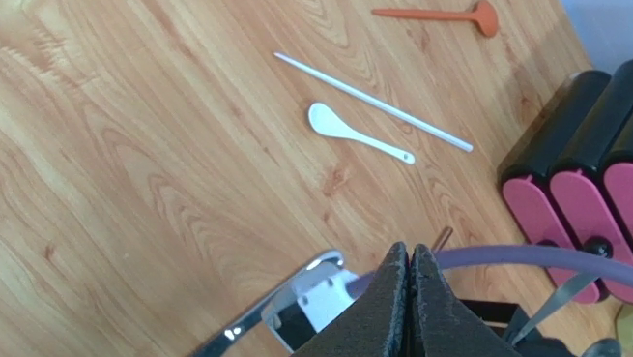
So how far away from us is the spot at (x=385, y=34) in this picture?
I'd say 58.6 centimeters.

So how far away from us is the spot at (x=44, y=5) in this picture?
I'd say 43.0 centimeters.

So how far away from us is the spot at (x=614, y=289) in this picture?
I'd say 62.7 centimeters.

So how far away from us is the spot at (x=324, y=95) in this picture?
I'd say 54.1 centimeters.

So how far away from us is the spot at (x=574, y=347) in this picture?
I'd say 70.3 centimeters.

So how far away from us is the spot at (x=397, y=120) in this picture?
I'd say 58.5 centimeters.

